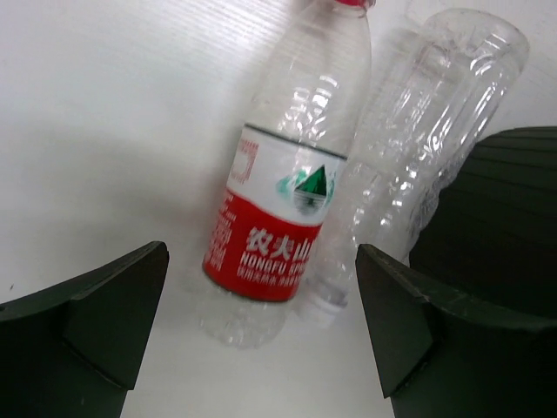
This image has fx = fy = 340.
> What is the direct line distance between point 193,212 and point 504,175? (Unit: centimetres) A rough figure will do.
20 centimetres
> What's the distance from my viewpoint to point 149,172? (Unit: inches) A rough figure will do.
8 inches
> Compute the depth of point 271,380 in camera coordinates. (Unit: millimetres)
287 millimetres
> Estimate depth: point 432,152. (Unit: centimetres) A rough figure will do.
20 centimetres
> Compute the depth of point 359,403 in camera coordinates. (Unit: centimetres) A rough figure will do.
32 centimetres
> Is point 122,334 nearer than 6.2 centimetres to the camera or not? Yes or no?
No
